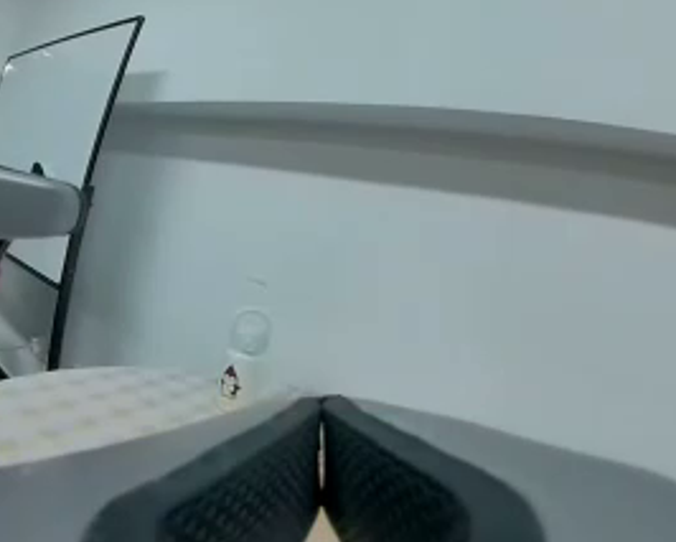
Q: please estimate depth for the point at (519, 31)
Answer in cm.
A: Approximately 71.6 cm.
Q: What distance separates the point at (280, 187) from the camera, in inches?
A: Approximately 43.6 in.
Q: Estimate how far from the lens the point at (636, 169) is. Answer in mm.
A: Approximately 744 mm.
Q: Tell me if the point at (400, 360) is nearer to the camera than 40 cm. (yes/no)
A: No.
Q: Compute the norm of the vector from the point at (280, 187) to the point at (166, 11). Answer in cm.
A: Approximately 88.3 cm.
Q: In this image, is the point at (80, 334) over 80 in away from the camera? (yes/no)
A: No.
